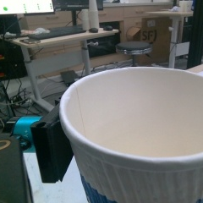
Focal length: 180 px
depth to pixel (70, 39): 1.37 m
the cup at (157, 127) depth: 0.10 m
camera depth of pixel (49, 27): 2.31 m
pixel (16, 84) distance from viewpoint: 2.49 m
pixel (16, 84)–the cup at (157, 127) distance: 2.63 m
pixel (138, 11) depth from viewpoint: 2.76 m
